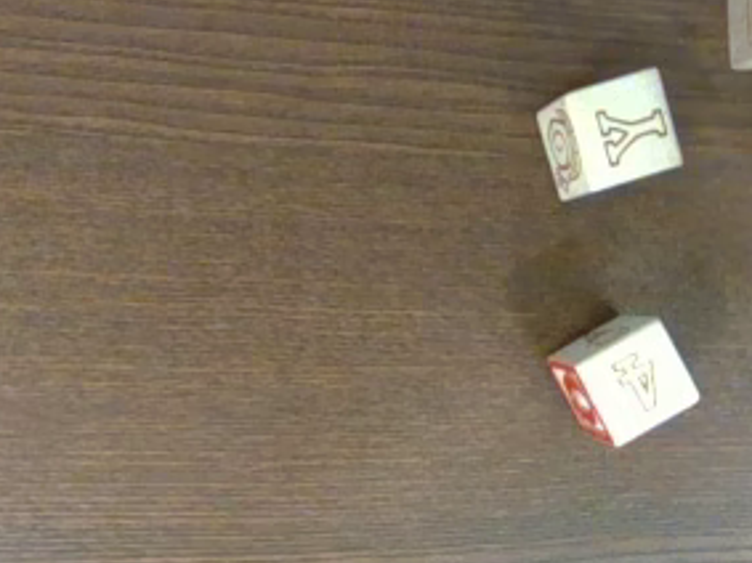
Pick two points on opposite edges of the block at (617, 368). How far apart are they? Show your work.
Physical size ≈ 3.4 cm
Edge pixels: (597, 331), (650, 429)
Size in the image = √((650 − 597)² + (429 − 331)²) = 111 px
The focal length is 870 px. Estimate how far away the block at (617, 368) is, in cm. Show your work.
Depth = focal length × physical size ÷ size in the image = 870 × 3.4 ÷ 111 = 26.6 cm
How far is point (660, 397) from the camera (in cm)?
26.5
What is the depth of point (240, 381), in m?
0.29
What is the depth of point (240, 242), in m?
0.28
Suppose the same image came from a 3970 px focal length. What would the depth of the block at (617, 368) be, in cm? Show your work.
Depth = focal length × physical size ÷ size in the image = 3970 × 3.4 ÷ 111 = 121.6 cm
